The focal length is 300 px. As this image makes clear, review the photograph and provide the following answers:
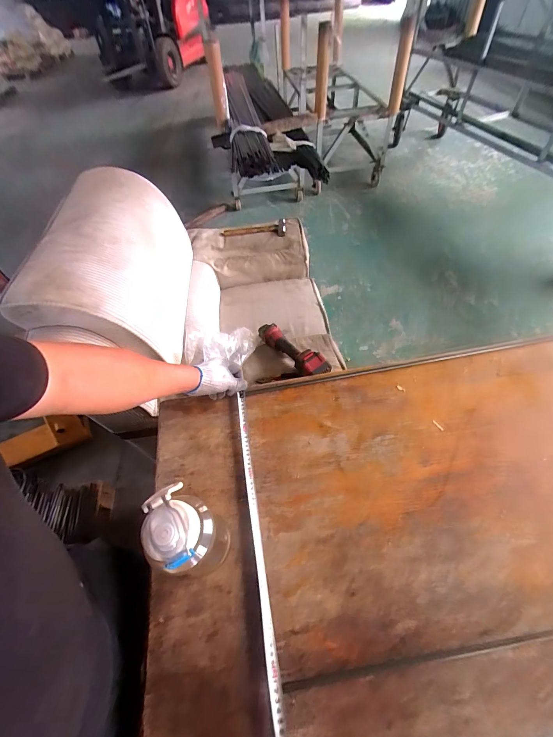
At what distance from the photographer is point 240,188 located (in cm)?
242.9

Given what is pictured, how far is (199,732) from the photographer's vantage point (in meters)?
0.44

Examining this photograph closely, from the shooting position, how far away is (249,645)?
493 millimetres

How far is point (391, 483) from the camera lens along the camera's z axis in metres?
0.62

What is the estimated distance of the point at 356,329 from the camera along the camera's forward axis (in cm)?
186.1

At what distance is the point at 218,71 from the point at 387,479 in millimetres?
2339

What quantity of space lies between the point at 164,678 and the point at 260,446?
39.1 centimetres

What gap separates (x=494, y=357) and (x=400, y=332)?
42.86 inches

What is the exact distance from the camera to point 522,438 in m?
0.65

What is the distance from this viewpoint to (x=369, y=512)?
592 mm

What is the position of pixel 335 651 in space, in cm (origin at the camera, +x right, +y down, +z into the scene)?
(9.3, 44.6, 47.7)

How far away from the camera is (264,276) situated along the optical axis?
1558mm

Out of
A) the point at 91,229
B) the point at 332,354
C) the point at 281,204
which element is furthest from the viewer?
the point at 281,204

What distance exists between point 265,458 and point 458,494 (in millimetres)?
391

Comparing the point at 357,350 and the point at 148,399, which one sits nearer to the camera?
the point at 148,399

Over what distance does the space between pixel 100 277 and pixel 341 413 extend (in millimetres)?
727

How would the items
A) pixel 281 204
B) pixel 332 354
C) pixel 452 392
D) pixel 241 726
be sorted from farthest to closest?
pixel 281 204
pixel 332 354
pixel 452 392
pixel 241 726

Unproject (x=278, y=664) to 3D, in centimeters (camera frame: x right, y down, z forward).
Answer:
(0.3, 45.5, 46.7)

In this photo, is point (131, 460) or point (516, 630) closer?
point (516, 630)

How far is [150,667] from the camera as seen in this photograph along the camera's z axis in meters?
0.47

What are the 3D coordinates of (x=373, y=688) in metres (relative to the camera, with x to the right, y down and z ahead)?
(0.144, 0.478, 0.454)

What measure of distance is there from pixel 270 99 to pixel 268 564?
2737mm

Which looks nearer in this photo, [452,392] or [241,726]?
[241,726]
